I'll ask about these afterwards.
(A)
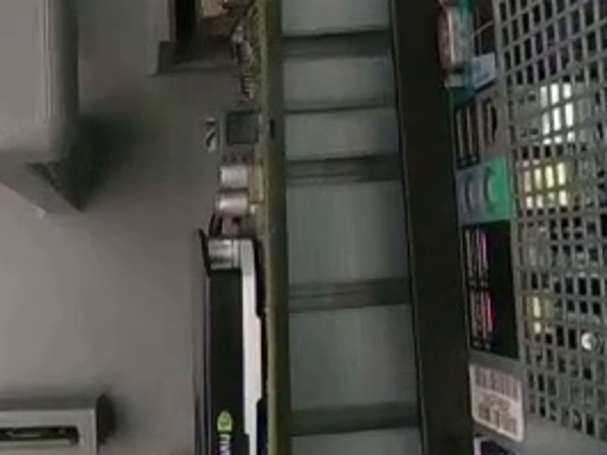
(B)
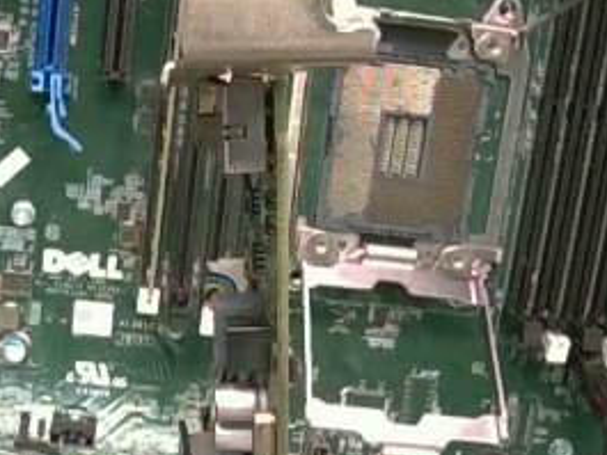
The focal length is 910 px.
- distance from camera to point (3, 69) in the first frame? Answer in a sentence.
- Measured from the camera, point (3, 69) in the first frame is 5.4 inches away.
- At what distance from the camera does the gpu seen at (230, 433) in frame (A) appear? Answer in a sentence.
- The distance from the camera to the gpu seen at (230, 433) in frame (A) comes out to 8.0 inches.
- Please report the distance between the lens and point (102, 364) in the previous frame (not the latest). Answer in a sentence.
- Point (102, 364) in the previous frame (not the latest) appears at a camera distance of 10.8 inches.
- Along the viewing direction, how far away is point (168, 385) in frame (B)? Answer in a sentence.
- Point (168, 385) in frame (B) sits 11.9 inches from the camera.
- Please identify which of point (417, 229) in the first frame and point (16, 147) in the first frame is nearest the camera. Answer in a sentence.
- Of point (417, 229) in the first frame and point (16, 147) in the first frame, nearest the camera position is point (16, 147) in the first frame.
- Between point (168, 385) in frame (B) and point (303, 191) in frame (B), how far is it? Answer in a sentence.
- The straight-line distance between point (303, 191) in frame (B) and point (168, 385) in frame (B) is 3.2 inches.
